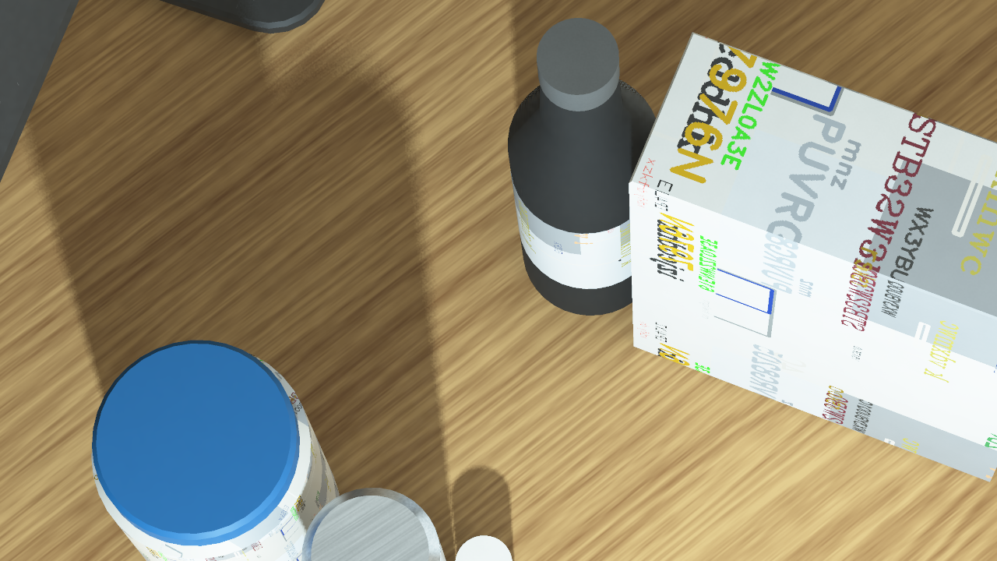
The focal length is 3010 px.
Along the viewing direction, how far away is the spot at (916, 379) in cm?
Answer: 117.6 centimeters.
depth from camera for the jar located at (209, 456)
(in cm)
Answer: I'd say 114.7 centimeters.
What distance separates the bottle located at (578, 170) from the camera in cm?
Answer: Estimated at 115.0 centimeters.
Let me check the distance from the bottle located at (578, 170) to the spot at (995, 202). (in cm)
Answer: ~16.4 centimeters
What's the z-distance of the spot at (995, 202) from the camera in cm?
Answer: About 108.1 centimeters.
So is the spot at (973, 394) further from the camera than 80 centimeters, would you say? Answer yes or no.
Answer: yes
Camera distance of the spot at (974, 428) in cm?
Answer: 120.7 centimeters.
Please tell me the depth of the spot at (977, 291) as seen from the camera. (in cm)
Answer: 107.2 centimeters.
